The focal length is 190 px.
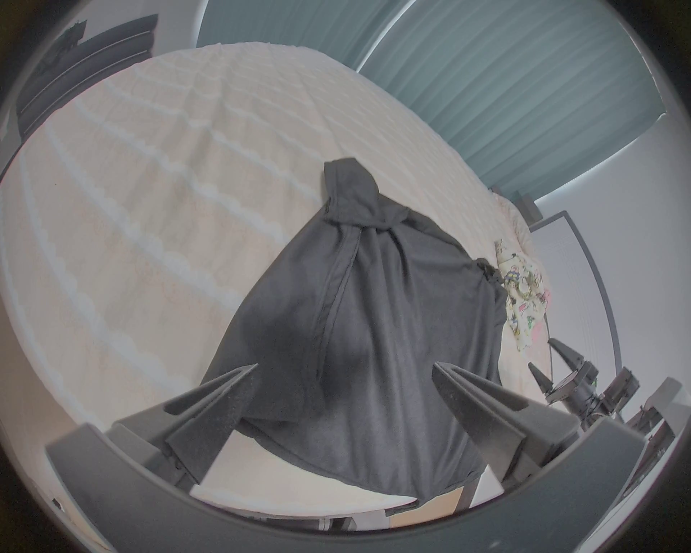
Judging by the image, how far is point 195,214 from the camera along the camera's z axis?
0.443 feet

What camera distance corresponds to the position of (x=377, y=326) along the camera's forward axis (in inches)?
7.08

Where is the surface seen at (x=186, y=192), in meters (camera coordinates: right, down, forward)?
(-0.150, -0.080, 0.135)

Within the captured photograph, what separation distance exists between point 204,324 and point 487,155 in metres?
1.840

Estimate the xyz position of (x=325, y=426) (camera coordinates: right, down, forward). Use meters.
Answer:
(-0.016, 0.120, 0.124)

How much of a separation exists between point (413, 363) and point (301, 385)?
127 millimetres

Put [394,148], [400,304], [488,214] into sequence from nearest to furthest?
[400,304], [394,148], [488,214]

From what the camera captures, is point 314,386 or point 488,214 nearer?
point 314,386

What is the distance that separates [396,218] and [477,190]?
32.68 inches

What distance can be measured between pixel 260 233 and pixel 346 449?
0.674ft

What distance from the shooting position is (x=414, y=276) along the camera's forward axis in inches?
9.45

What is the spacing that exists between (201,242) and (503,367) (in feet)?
1.877

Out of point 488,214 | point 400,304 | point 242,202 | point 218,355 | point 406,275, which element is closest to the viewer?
point 218,355

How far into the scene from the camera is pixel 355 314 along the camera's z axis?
177mm

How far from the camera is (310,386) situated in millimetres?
131

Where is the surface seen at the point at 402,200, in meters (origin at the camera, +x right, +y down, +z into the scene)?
(0.102, -0.133, 0.306)

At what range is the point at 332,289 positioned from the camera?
0.568ft

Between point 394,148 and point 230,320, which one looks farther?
point 394,148

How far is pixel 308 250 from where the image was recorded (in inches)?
6.87

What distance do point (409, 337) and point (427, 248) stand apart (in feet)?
0.504

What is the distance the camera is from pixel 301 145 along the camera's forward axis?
231 mm

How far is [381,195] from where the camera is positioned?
261 millimetres

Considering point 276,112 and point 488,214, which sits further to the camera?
point 488,214
